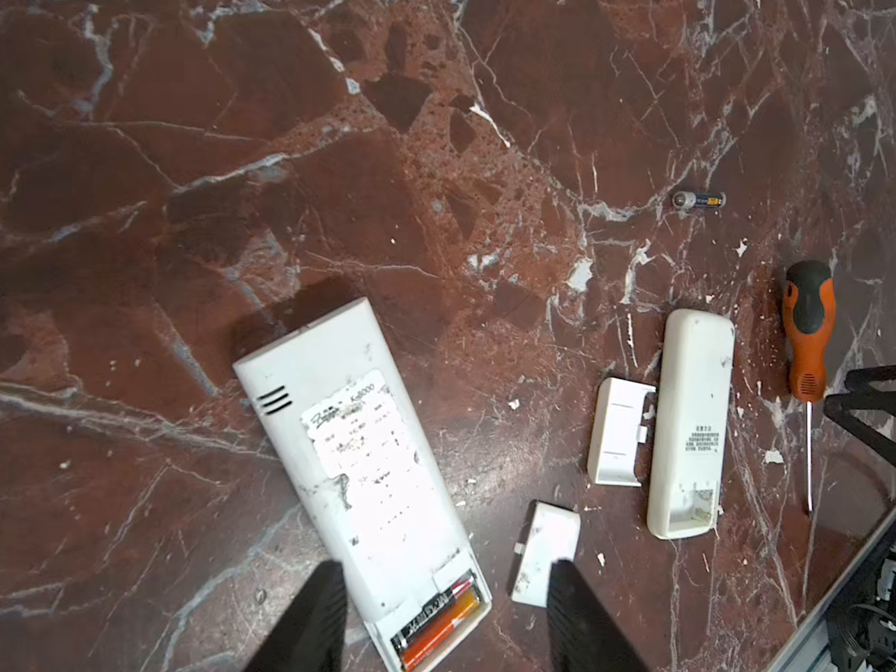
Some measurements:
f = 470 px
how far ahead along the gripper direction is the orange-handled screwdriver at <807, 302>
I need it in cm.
Estimated 24.8 cm.
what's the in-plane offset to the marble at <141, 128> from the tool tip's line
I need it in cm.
Approximately 10.5 cm left and 7.0 cm up.
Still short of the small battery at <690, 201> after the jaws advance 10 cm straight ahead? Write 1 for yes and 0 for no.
1
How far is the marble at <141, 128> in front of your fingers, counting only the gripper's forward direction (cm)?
Roughly 11.4 cm ahead of the tips.
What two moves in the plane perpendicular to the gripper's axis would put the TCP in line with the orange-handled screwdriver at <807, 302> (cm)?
Move 26.6 cm right and 5.6 cm down.
